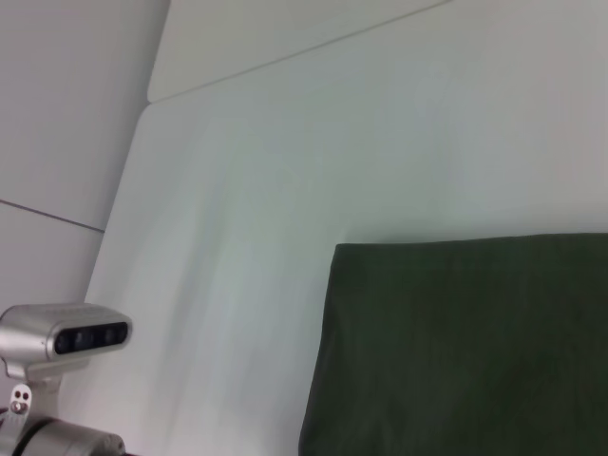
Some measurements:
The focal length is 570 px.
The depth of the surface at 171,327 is 63.6 centimeters.
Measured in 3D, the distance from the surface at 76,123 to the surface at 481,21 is 64.7 centimeters.
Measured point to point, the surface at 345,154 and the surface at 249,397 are 22.4 centimeters apart.
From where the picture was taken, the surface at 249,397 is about 49.7 centimeters away.
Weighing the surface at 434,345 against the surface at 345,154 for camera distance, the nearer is the surface at 434,345.
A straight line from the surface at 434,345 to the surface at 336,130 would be 22.3 centimeters long.
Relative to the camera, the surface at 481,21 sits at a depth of 41.7 centimeters.
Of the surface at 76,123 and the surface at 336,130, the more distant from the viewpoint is the surface at 76,123.
